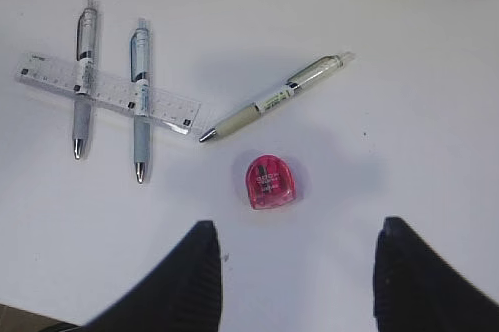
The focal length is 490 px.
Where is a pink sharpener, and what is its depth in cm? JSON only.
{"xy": [271, 182], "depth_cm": 37.9}
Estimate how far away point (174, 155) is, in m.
0.407
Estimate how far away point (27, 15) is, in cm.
45.2
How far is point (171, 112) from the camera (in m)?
0.413
